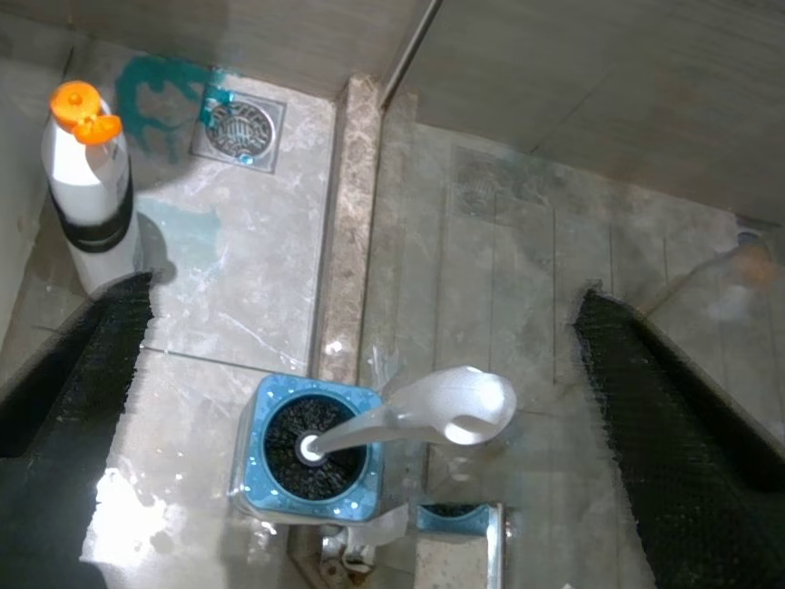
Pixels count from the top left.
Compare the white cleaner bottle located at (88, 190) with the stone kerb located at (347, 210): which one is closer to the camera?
The white cleaner bottle.
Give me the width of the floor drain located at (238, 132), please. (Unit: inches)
Approx. 3.7 inches.
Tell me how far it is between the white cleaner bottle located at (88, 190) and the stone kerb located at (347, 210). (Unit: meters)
Approx. 0.317 meters.
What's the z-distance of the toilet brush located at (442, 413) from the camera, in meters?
Approx. 0.189 meters.
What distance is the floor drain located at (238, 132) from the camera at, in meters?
Approx. 0.703 meters.
